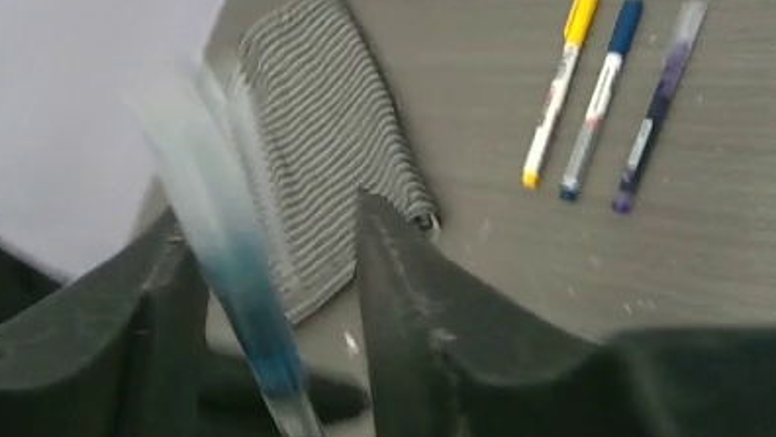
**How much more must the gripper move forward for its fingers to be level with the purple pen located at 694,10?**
26.8 cm.

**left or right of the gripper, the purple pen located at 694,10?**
Right.

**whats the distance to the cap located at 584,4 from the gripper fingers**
43.1 cm.

